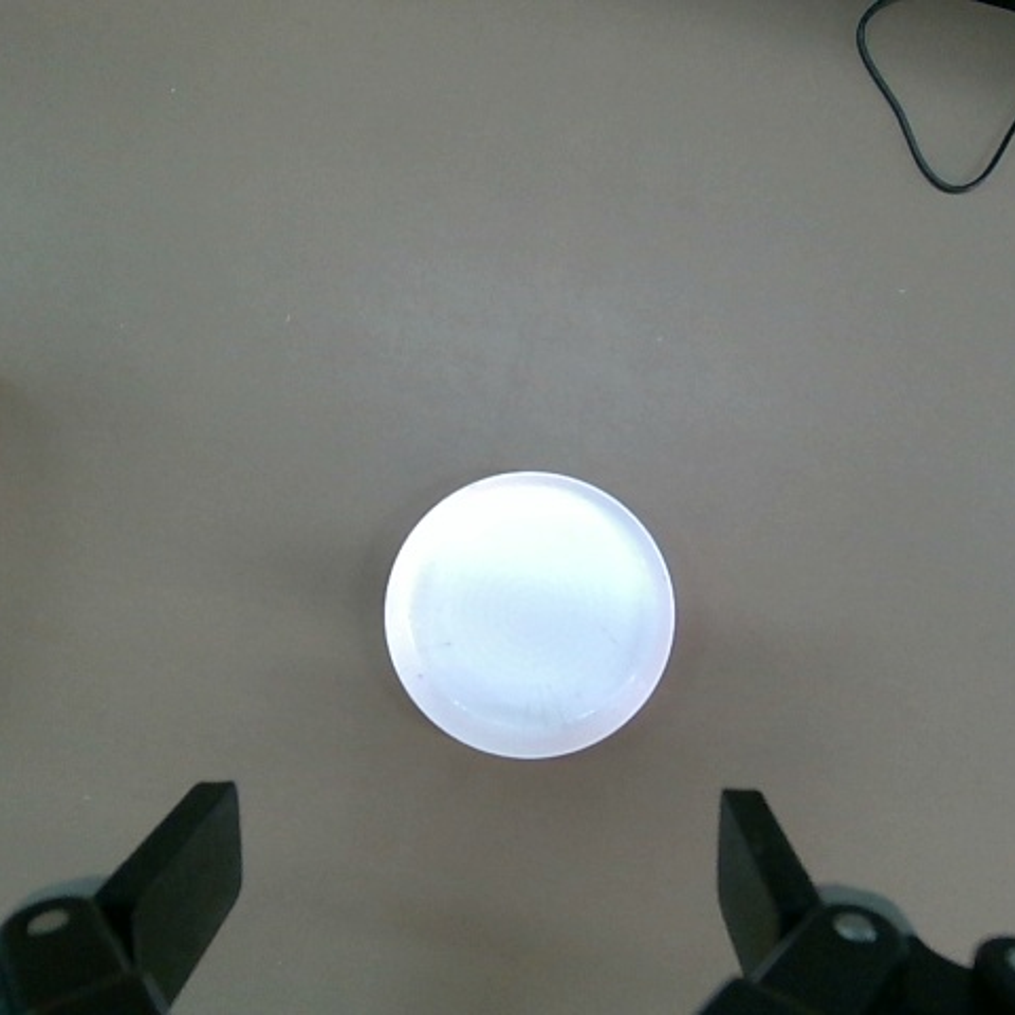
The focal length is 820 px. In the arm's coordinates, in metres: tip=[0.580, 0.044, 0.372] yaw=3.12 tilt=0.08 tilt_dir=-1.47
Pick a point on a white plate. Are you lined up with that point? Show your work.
White plate: at (527, 601)
Spot straight below the gripper: (524, 581)
Offset right in the picture ≈ 0.001 m
Offset up in the picture ≈ -0.014 m
Picture right, in the arm's axes = (cos(yaw), sin(yaw)) = (cos(3.12), sin(3.12)) = (-1.000, 0.022)
Picture up, in the arm's axes = (-sin(yaw), cos(yaw)) = (-0.022, -1.000)
Move = offset right · picture right + offset up · picture up = 0.001 · (-1.000, 0.022) + (-0.014) · (-0.022, -1.000) = (-0.001, 0.014) m
Goal = tip + move = (0.580, 0.044) + (-0.001, 0.014) = (0.579, 0.058) m
Distance to move = √((-0.001)² + 0.014²) = 0.014 m
Lined up (within 0.02 m)? 0.014 < 0.02, so yes
